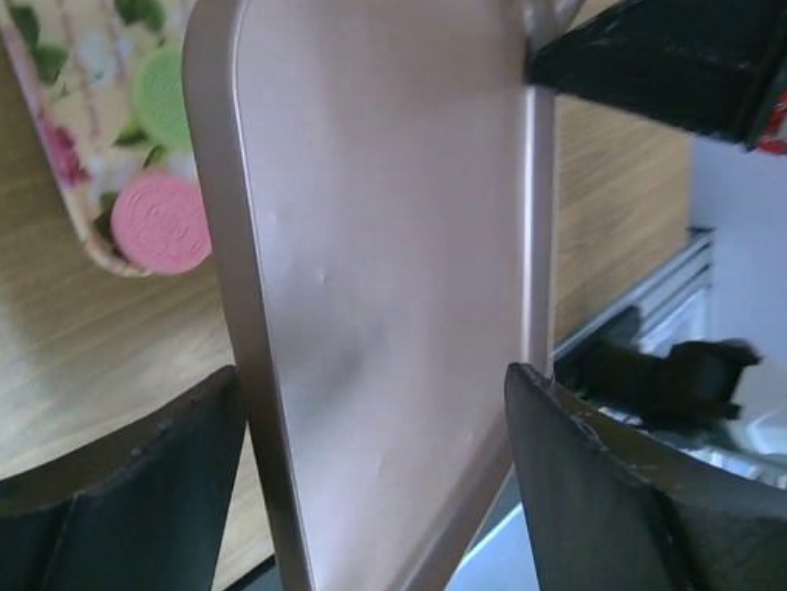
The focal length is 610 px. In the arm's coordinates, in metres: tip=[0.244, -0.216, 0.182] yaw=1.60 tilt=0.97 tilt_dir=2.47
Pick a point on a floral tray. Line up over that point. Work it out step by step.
Floral tray: at (88, 2)
Spot straight below the gripper: (336, 364)
Gap right in the image ≈ -0.002 m
Gap up in the image ≈ 0.120 m
Image right, in the arm's axes = (cos(yaw), sin(yaw)) = (cos(1.60), sin(1.60)) = (-0.029, 1.000)
Image up, in the arm's axes = (-sin(yaw), cos(yaw)) = (-1.000, -0.029)
Move = gap right × image right + gap up × image up = -0.002 × (-0.029, 1.000) + 0.120 × (-1.000, -0.029) = (-0.120, -0.005) m
Goal = tip + move = (0.244, -0.216) + (-0.120, -0.005) = (0.124, -0.221) m
Distance to move = √((-0.120)² + (-0.005)²) = 0.120 m
Lined up already (within 0.02 m)? 0.120 ≥ 0.02, so no
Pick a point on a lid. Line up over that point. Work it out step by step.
Lid: at (373, 144)
Spot straight below the gripper: (336, 364)
Gap right in the image ≈ 0.015 m
Gap up in the image ≈ 0.057 m
Image right, in the arm's axes = (cos(yaw), sin(yaw)) = (cos(1.60), sin(1.60)) = (-0.029, 1.000)
Image up, in the arm's axes = (-sin(yaw), cos(yaw)) = (-1.000, -0.029)
Move = gap right × image right + gap up × image up = 0.015 × (-0.029, 1.000) + 0.057 × (-1.000, -0.029) = (-0.057, 0.013) m
Goal = tip + move = (0.244, -0.216) + (-0.057, 0.013) = (0.187, -0.203) m
Distance to move = √((-0.057)² + 0.013²) = 0.058 m
Lined up already (within 0.02 m)? 0.058 ≥ 0.02, so no
